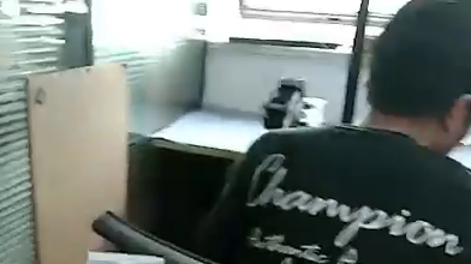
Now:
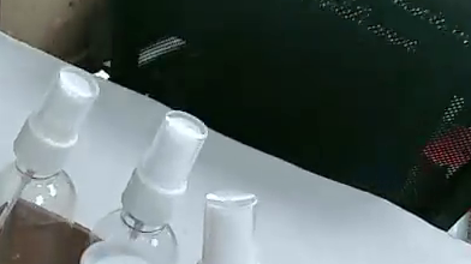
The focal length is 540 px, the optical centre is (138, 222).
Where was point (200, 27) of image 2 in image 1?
out of view
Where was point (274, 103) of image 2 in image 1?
out of view
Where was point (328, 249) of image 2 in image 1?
out of view
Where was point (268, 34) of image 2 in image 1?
out of view
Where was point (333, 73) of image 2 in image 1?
out of view
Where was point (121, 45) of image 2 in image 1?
out of view
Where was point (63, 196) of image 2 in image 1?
out of view
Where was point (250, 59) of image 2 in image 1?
out of view
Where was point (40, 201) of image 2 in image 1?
out of view
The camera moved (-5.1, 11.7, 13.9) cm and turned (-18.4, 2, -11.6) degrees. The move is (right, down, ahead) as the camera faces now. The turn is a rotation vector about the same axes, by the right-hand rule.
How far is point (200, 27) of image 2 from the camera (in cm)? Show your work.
Match in image 1: out of view, so can't triangulate
Depth ≈ 53.7 cm
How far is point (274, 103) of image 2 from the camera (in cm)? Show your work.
Match in image 1: out of view, so can't triangulate
Depth ≈ 54.6 cm
